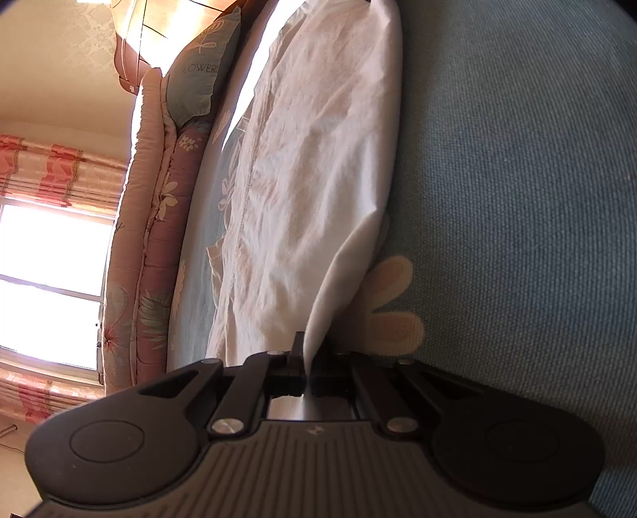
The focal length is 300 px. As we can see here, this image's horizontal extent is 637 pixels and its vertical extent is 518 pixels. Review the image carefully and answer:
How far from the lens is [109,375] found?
698 mm

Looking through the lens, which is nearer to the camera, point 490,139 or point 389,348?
point 490,139

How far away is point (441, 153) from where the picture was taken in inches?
3.74

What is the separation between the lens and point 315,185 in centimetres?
16.6

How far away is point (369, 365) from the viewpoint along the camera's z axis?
96mm

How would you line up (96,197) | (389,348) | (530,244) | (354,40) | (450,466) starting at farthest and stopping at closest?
(96,197) > (354,40) > (389,348) > (530,244) > (450,466)

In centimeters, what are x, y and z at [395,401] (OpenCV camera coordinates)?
(2.1, 3.4, 7.0)

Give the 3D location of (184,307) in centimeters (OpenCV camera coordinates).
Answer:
(-25.4, 7.2, 53.4)

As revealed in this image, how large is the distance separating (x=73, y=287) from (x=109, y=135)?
131.1 centimetres

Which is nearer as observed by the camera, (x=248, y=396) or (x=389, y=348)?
(x=248, y=396)

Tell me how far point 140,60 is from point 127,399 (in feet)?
5.22

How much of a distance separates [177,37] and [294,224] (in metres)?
1.22

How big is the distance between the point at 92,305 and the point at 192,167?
1989 millimetres

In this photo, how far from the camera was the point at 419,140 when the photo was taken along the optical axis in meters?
0.11

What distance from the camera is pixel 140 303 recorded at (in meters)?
0.74

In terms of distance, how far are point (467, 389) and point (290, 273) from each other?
0.12m

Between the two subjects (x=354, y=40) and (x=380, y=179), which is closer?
(x=380, y=179)

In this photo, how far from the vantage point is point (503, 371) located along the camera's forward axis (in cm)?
6.7

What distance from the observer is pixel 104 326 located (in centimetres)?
71.1

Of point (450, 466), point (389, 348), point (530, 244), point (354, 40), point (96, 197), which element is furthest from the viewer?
point (96, 197)

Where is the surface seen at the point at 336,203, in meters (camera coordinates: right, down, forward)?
(0.010, -0.032, 0.142)

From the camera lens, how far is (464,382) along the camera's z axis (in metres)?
0.07

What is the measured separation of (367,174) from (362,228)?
0.090 ft
